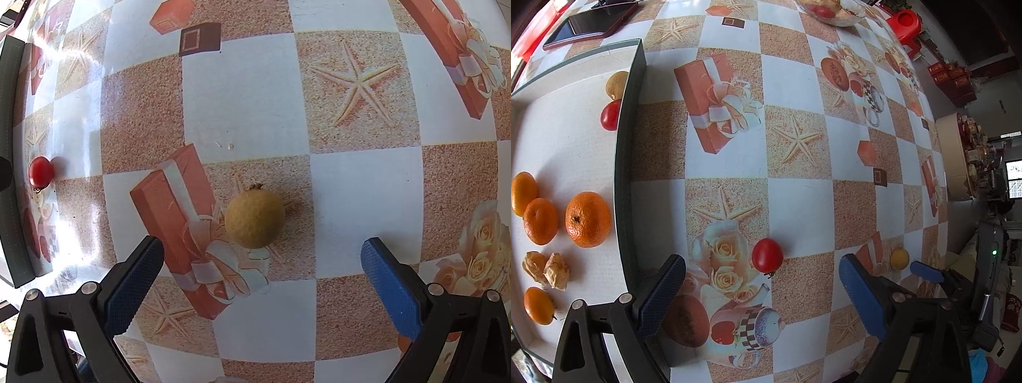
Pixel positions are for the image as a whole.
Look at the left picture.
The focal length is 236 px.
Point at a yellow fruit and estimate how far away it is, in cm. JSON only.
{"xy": [255, 220], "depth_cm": 11.0}
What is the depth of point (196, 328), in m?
0.145
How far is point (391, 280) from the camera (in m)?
0.079
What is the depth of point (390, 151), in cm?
12.4
